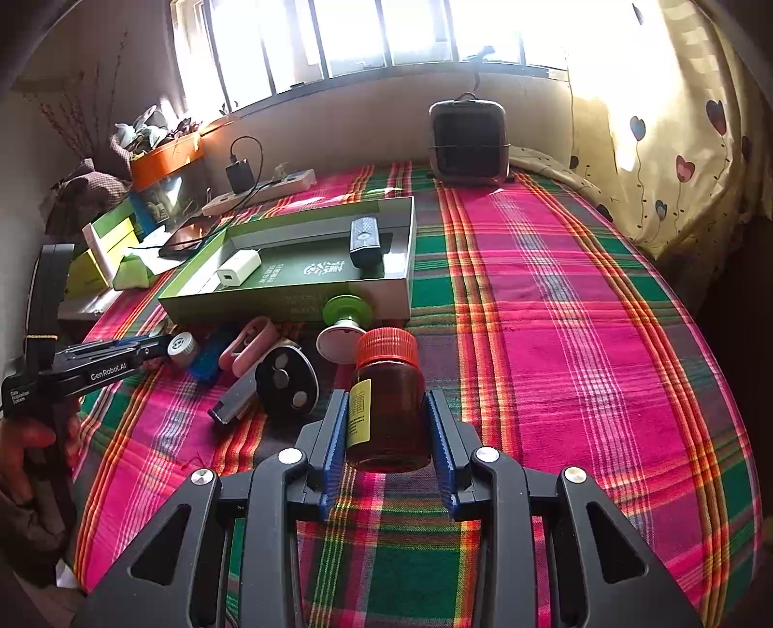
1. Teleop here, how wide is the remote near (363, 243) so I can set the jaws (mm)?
26 millimetres.
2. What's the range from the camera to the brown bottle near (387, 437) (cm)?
9 centimetres.
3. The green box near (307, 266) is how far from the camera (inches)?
11 inches.
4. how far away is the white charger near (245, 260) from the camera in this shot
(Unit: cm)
28 centimetres.
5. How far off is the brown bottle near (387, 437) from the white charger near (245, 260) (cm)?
26 centimetres.
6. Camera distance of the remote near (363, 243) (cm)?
25 centimetres.
